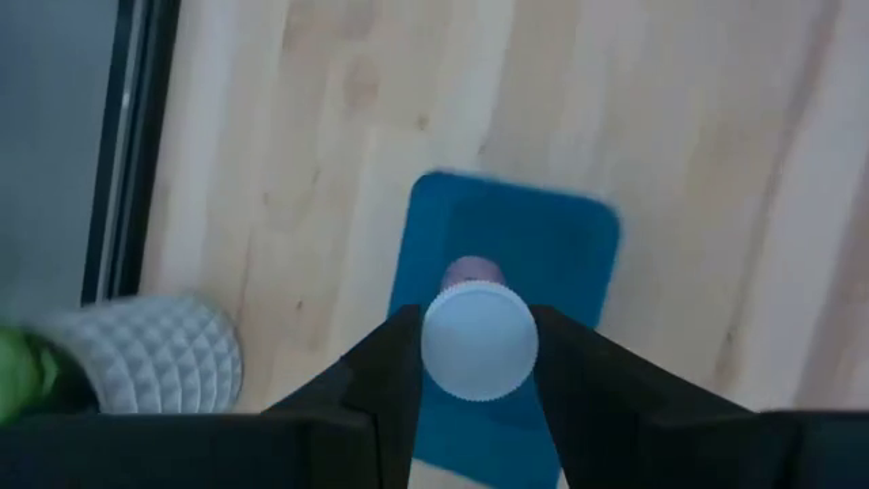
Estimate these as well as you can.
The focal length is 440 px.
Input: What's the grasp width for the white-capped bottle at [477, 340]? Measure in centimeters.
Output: Best guess: 2.7 centimeters.
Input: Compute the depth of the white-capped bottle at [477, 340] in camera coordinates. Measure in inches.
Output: 3.9 inches or so.
